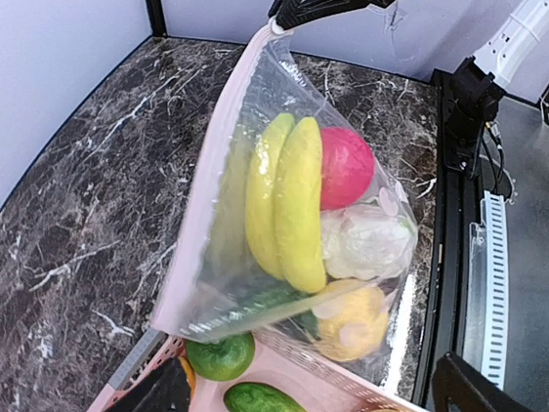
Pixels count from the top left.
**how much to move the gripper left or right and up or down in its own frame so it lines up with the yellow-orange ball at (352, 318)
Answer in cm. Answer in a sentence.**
It's 3.7 cm right and 11.3 cm down in the gripper's frame.

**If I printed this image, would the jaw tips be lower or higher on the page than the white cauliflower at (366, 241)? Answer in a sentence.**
In the image, the jaw tips appear lower than the white cauliflower at (366, 241).

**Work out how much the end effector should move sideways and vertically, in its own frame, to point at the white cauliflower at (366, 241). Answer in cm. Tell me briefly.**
You'd move 4.7 cm right and 5.4 cm down.

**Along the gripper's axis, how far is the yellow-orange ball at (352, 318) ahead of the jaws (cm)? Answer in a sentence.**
Only counting the approach direction, the yellow-orange ball at (352, 318) is forward of the fingertip plane by 14.1 cm.

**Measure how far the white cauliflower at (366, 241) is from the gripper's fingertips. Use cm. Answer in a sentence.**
Right now, the white cauliflower at (366, 241) is 18.4 cm from the gripper tips.

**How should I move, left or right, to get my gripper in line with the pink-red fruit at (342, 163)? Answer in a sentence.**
Compared with the jaws, the pink-red fruit at (342, 163) is off to the right.

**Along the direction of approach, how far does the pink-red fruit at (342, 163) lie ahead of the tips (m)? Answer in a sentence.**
The axial distance from the jaws to the pink-red fruit at (342, 163) is 0.207 m.

